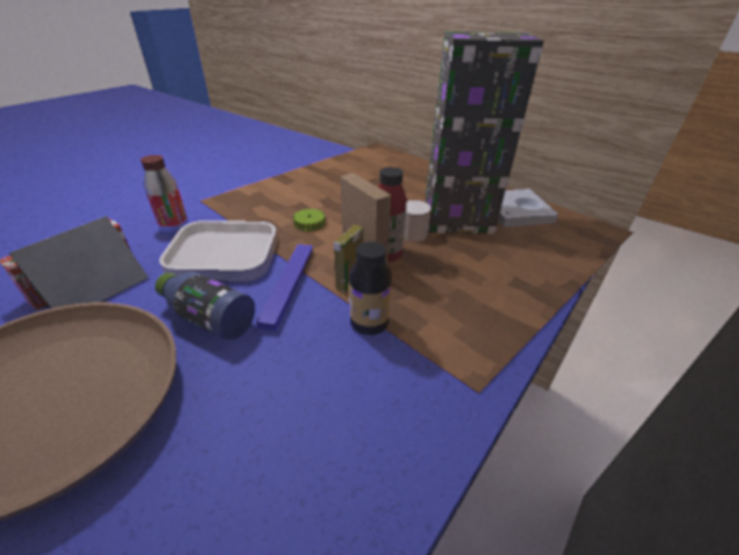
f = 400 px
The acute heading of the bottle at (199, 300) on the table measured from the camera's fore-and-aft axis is 62 degrees.
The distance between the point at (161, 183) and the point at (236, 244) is 5.2 inches.
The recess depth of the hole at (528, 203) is 0.5 inches.
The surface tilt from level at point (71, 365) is 0 degrees.
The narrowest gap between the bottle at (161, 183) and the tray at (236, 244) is 0.8 inches.
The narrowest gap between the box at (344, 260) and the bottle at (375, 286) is 1.5 inches.
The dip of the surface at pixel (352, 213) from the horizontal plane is 90 degrees.
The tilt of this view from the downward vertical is 53 degrees.
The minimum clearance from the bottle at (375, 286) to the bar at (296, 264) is 3.1 inches.
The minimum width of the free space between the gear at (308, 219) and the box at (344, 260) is 4.8 inches.
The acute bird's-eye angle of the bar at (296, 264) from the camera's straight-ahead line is 8 degrees.
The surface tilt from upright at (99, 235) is 35 degrees.
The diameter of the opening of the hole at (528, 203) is 1.8 inches.
